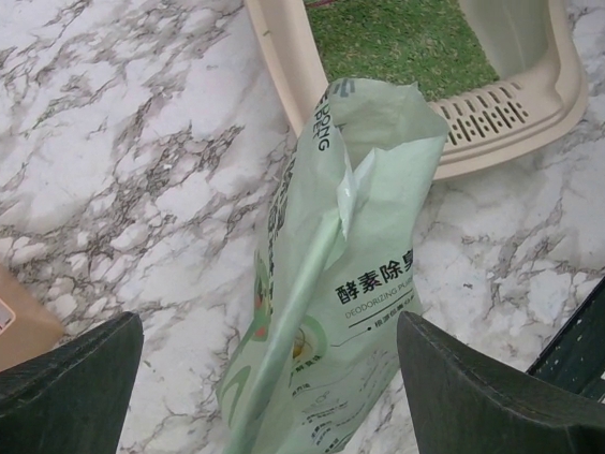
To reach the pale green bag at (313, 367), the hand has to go right.
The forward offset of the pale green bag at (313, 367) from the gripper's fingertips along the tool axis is 4.5 cm.
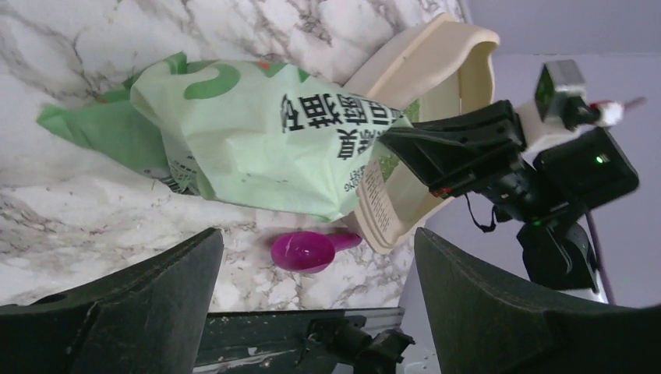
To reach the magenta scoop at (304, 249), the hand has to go left.
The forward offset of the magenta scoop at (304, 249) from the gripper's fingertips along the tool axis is 16.3 cm.
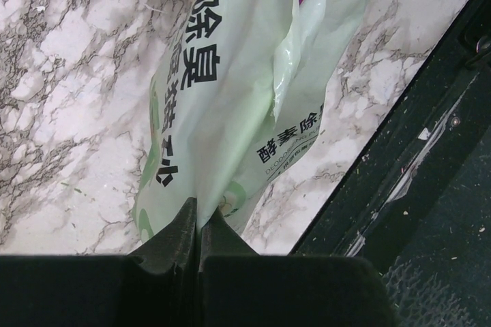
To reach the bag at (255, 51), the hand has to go right.
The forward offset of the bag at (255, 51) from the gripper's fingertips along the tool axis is 2.0 cm.
